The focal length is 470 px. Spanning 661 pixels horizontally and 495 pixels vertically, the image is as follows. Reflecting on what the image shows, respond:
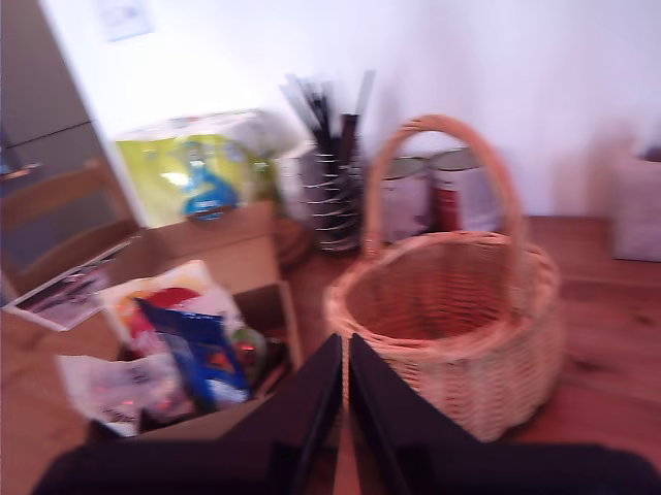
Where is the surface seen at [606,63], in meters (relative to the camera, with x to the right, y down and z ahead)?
(0.351, -0.244, 0.612)

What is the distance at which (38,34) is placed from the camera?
1.474m

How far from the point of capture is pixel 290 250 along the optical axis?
76.8 cm

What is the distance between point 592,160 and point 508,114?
135mm

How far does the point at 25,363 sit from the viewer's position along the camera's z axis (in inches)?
26.03

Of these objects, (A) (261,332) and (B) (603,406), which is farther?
(A) (261,332)

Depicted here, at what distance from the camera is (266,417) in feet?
0.283

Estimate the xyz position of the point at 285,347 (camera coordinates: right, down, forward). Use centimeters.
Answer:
(-6.0, 11.3, 54.2)

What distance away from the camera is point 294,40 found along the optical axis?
0.795 metres

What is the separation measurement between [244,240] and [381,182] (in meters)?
0.373

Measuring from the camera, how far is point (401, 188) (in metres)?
0.704

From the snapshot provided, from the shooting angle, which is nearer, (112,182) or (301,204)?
(301,204)

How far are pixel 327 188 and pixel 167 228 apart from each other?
0.269 metres

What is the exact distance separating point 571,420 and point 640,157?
1.136 ft

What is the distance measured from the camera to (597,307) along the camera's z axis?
525mm

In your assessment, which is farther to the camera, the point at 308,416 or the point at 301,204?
the point at 301,204

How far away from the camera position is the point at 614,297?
534mm

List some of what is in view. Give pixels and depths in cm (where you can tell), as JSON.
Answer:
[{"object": "box", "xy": [222, 249], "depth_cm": 74.5}, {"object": "arched handle", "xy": [439, 128], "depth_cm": 39.4}, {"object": "basket", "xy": [454, 330]}]
